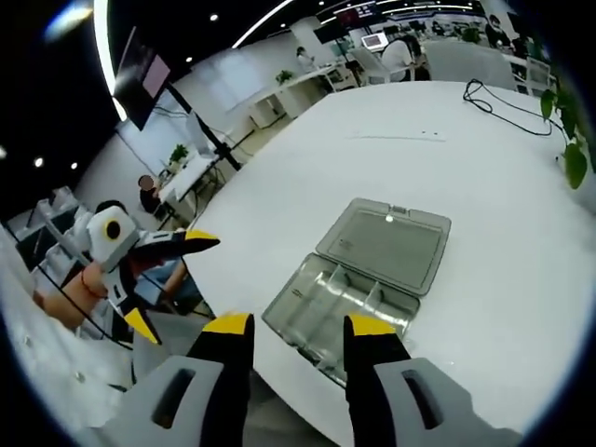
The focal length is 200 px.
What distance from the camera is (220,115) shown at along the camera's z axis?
4.067 metres

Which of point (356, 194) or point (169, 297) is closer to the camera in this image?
point (356, 194)

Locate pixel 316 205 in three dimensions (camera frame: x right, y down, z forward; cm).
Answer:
(3.6, -4.6, 40.0)

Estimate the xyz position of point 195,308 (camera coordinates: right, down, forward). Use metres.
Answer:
(-0.628, 0.492, 1.009)

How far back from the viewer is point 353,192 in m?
0.369

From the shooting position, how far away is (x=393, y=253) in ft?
0.745

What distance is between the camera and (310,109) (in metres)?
0.946

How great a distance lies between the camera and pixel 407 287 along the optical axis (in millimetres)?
182

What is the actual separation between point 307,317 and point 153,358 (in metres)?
0.245

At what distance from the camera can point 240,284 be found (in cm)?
36.2

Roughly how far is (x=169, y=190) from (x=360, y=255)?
2324mm

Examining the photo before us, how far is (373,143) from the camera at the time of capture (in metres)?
0.442

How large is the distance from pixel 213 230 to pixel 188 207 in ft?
7.102

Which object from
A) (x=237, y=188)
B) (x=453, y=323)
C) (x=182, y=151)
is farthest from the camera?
(x=182, y=151)

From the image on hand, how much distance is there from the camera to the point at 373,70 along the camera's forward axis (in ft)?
4.172

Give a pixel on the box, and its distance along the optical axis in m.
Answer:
(345, 302), 0.242 m

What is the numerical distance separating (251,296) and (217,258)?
183mm

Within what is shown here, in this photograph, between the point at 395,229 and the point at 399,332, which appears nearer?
the point at 399,332
